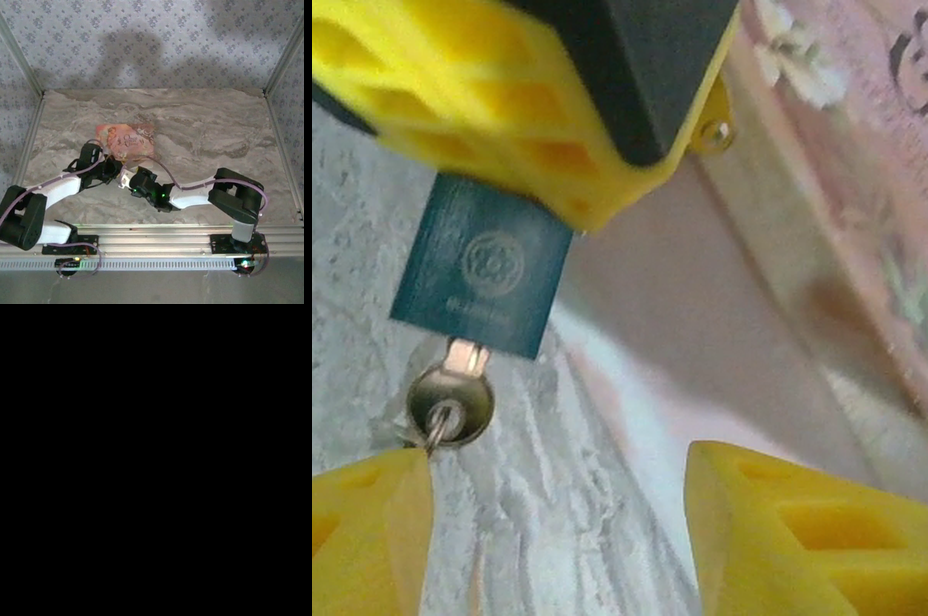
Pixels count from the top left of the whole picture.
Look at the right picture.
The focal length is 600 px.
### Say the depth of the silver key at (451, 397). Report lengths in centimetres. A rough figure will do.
9 cm

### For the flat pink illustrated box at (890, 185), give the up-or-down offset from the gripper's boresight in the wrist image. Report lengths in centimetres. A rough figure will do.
up: 3 cm

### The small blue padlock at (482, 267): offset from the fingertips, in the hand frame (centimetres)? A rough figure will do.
left: 1 cm; up: 3 cm; forward: 1 cm

